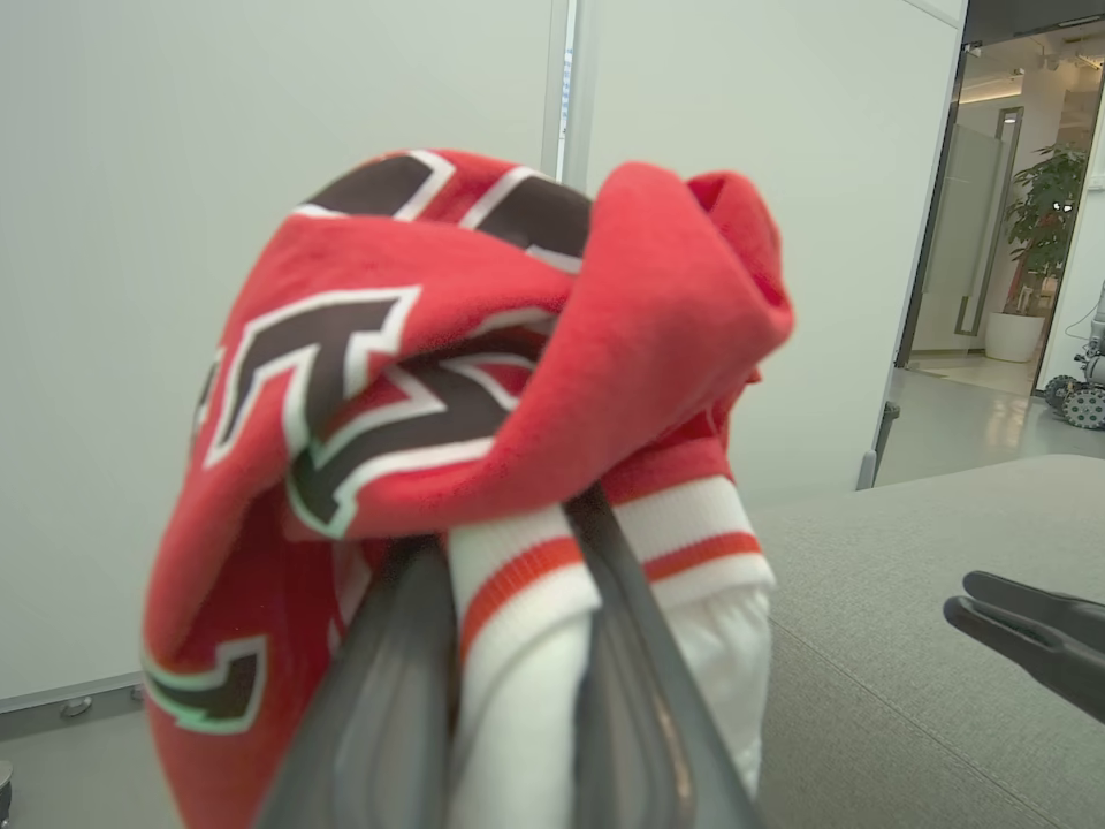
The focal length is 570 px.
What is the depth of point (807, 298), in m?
1.186
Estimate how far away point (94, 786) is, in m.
0.660
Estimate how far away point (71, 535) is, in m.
0.674
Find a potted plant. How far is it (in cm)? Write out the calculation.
Location: (1050, 182)
Edges: (1005, 360), (1057, 144)
Apparent size = √((1057 − 1005)² + (360 − 144)²) = 222 px
Physical size ≈ 151.7 cm
Distance from the camera = focal length × physical size ÷ apparent size = 570 × 151.7 ÷ 222 = 389.5 cm
